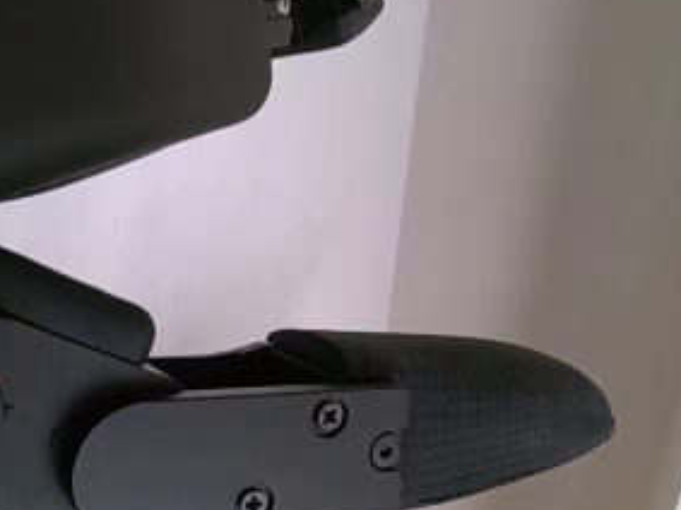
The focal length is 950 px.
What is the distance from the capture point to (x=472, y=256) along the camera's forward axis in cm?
58.3

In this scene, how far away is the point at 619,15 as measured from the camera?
1.713 feet

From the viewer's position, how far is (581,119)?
21.40 inches

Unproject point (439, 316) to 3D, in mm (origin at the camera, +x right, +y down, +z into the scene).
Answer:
(59, 38, 597)

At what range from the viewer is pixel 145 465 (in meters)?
0.086

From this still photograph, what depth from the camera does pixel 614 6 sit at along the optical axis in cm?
52.1

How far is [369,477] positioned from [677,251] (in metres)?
0.488

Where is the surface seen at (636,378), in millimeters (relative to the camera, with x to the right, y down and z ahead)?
(169, 73, 580)

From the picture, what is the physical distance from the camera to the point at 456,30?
1.790 feet

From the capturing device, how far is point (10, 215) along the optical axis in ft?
0.767

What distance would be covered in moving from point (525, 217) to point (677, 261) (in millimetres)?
83

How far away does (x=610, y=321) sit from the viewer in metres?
0.574

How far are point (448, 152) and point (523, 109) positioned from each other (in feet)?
0.155

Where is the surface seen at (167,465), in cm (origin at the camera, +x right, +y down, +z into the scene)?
(-1.6, 2.0, 8.7)

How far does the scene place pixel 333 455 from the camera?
96 millimetres
